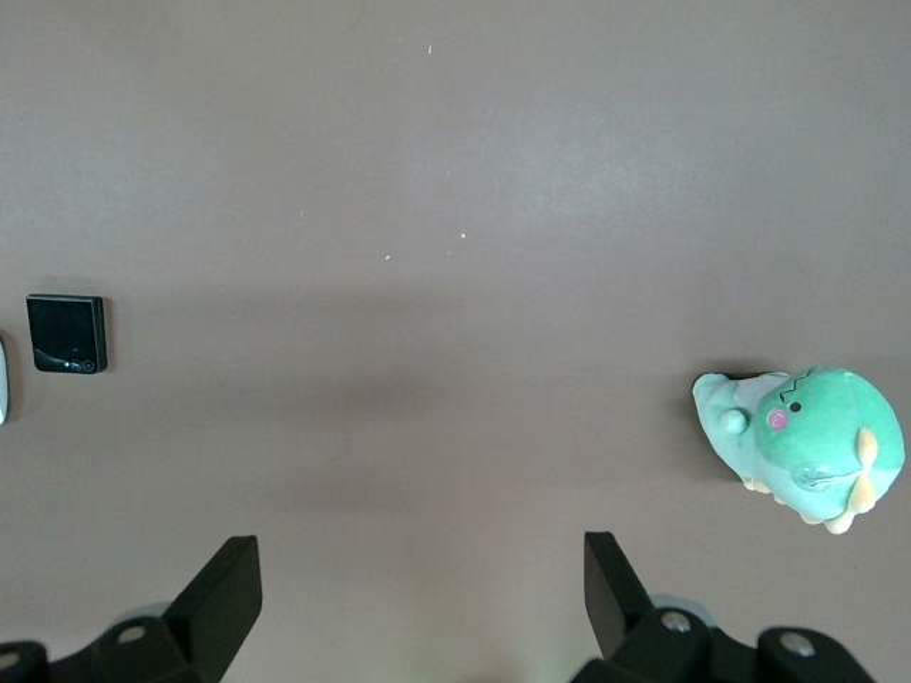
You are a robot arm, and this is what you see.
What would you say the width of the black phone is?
~7.5 cm
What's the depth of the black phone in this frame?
~57.5 cm
